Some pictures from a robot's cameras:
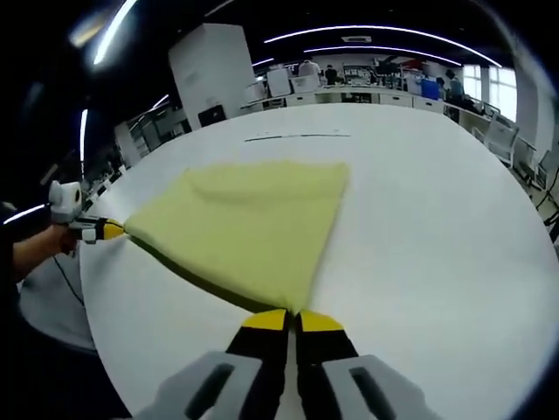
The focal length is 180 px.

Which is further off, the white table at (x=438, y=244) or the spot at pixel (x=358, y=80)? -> the spot at pixel (x=358, y=80)
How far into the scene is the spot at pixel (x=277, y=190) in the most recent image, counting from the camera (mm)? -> approx. 220 mm
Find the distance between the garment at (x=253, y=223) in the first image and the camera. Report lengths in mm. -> approx. 187 mm
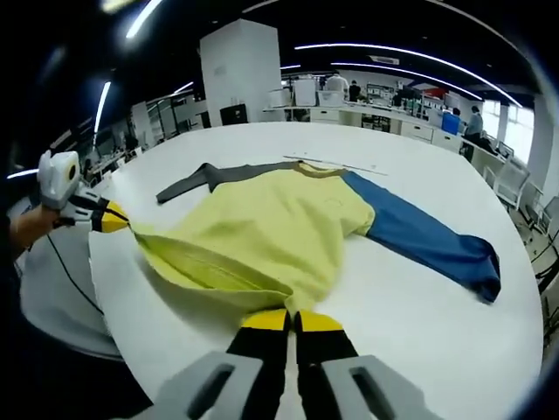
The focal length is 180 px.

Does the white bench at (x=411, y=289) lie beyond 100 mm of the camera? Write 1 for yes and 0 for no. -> 1
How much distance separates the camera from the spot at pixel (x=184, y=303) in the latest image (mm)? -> approx. 178 mm
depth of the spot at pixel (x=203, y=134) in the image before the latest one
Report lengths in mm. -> approx. 879 mm
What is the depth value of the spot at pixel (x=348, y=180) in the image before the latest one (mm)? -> approx. 223 mm
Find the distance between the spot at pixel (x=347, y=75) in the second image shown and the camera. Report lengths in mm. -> approx. 4512 mm
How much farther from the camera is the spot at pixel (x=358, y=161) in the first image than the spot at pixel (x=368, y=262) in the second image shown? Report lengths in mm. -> 52 mm
